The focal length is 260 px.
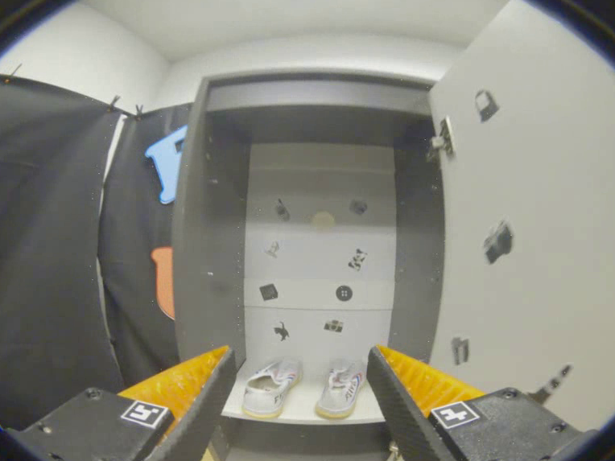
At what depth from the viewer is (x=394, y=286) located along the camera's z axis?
0.549 meters

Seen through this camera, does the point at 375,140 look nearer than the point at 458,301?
No

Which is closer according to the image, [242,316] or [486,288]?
[486,288]

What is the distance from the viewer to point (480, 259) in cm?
23.0

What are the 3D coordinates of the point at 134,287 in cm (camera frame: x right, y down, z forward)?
(-63.2, 22.9, 77.4)

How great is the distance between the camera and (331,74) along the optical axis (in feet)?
1.139

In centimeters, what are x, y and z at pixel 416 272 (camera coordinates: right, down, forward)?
(19.5, 8.2, 42.8)

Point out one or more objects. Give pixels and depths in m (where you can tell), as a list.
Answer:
- shoe cabinet [303, 279]: 0.558 m
- cabinet door [549, 239]

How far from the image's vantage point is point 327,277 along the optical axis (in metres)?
0.557

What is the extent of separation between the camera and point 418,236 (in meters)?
0.424

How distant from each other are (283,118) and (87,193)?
860mm

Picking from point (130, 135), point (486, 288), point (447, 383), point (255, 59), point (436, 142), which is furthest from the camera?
point (255, 59)

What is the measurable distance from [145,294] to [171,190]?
1.452 feet

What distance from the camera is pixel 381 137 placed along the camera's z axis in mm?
503

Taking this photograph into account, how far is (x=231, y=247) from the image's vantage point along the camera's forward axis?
1.584 ft

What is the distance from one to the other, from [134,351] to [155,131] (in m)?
1.030

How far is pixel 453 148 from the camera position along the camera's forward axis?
284 mm

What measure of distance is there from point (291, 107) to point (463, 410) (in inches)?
17.43
